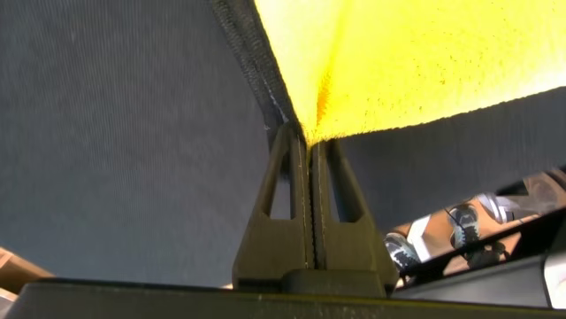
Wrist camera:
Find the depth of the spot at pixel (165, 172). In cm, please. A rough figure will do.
The spot at pixel (165, 172) lies at roughly 23 cm from the camera.
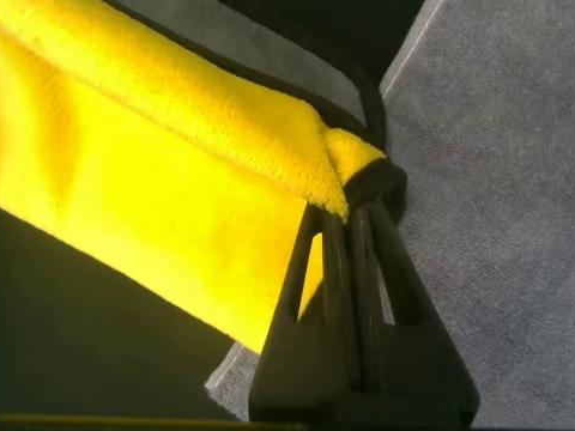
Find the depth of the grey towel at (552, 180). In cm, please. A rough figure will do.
The grey towel at (552, 180) lies at roughly 17 cm from the camera.
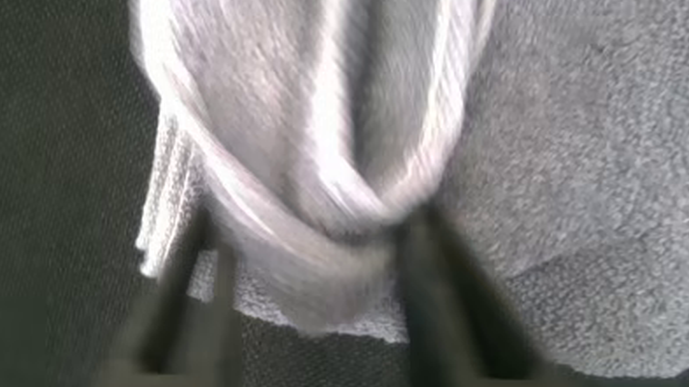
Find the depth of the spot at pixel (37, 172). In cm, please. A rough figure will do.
The spot at pixel (37, 172) lies at roughly 15 cm from the camera.
